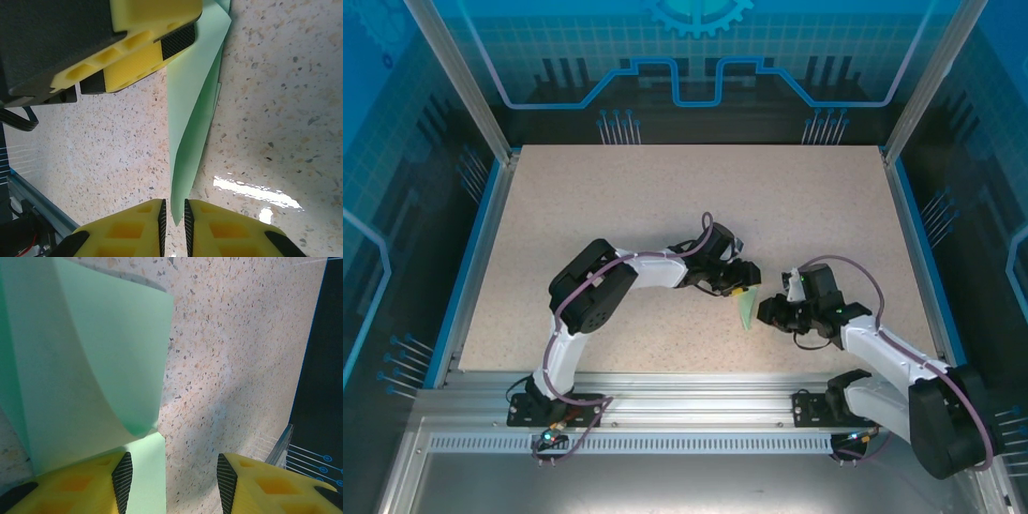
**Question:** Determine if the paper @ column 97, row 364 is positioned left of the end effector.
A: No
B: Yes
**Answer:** B: Yes

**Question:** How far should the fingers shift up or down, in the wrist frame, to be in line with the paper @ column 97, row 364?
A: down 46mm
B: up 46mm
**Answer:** B: up 46mm

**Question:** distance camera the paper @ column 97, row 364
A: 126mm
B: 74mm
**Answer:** B: 74mm

